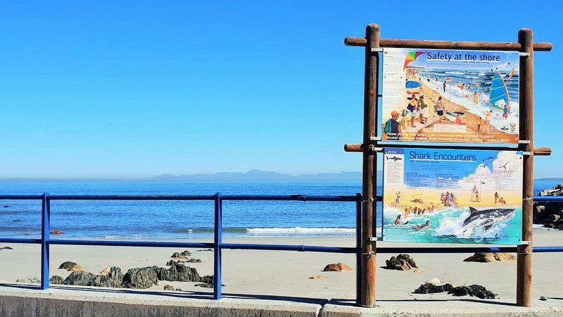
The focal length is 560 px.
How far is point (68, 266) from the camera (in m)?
12.16
